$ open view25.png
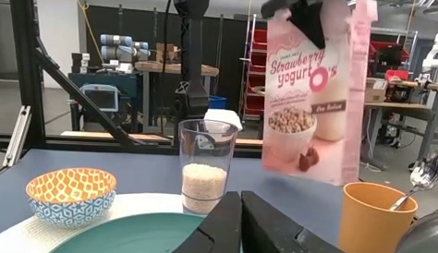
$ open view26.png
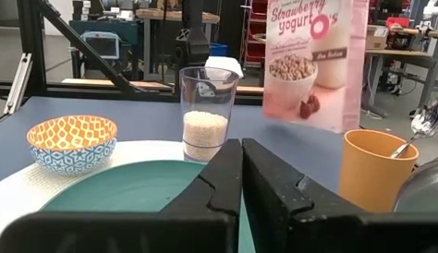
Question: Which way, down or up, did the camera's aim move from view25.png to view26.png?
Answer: Down.

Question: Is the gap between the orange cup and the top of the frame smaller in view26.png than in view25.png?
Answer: Yes.

